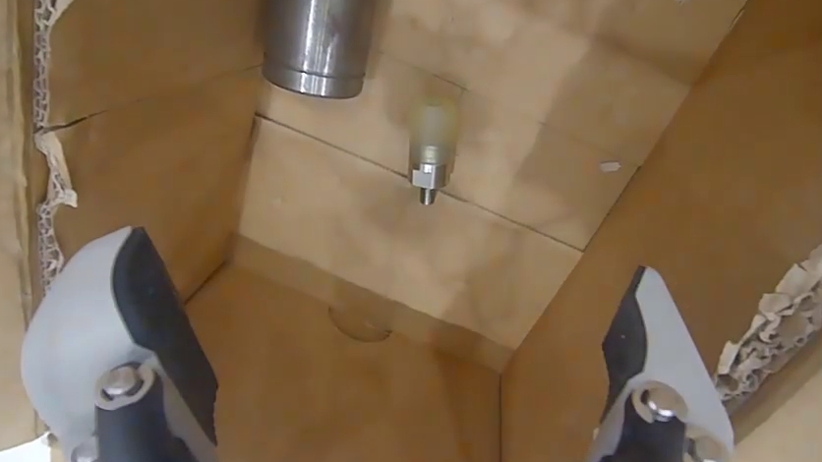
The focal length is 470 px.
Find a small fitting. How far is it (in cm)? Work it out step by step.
Pixel: (433, 141)
Edges: (429, 204), (435, 102)
Span in the image = √((435 - 429)² + (204 - 102)²) = 102 px
Actual span ≈ 5.9 cm
Distance = focal length × actual span / span in the image = 470 × 5.9 / 102 = 27.2 cm
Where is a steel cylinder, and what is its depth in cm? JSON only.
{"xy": [322, 6], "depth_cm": 20.6}
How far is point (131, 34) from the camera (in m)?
0.153
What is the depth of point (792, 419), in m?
0.128
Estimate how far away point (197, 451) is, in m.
0.080
